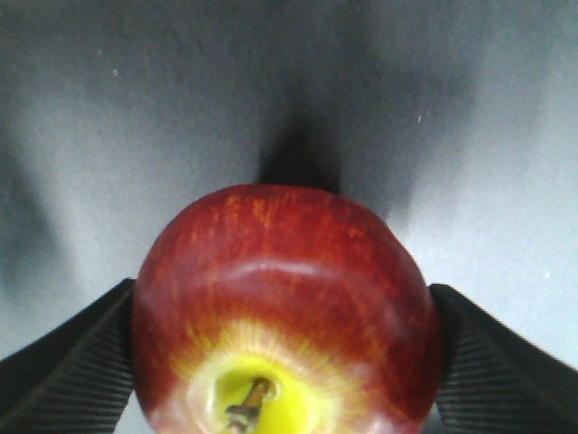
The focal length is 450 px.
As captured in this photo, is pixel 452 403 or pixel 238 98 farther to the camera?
pixel 238 98

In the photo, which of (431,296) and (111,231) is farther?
(111,231)

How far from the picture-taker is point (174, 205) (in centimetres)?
17.5

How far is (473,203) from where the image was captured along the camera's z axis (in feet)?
0.538

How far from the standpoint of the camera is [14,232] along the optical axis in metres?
0.183

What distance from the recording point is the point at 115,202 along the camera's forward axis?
174 millimetres

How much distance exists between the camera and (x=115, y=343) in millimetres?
101

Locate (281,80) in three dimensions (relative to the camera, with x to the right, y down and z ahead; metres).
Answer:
(-0.006, -0.042, 0.155)

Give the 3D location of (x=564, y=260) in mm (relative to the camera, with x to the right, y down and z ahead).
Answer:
(97, 21, 166)

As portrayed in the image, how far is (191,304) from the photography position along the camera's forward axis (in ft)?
0.322

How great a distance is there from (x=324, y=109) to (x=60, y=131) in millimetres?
99

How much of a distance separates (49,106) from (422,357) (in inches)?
6.06

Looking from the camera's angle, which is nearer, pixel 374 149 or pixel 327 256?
pixel 327 256

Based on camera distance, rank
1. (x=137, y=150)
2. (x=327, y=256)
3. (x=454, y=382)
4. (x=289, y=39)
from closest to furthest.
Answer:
(x=454, y=382) → (x=327, y=256) → (x=289, y=39) → (x=137, y=150)

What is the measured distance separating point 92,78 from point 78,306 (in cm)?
9.6

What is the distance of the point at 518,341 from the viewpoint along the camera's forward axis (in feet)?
0.296

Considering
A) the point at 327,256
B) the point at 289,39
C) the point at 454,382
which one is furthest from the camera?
the point at 289,39

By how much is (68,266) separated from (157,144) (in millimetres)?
68

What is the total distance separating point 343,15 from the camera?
0.480 feet

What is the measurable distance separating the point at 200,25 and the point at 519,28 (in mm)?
101

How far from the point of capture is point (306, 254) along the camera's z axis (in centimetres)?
9.8

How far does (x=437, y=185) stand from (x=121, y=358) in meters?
0.116

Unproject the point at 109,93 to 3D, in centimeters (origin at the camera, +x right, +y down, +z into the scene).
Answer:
(-6.8, -3.9, 16.2)
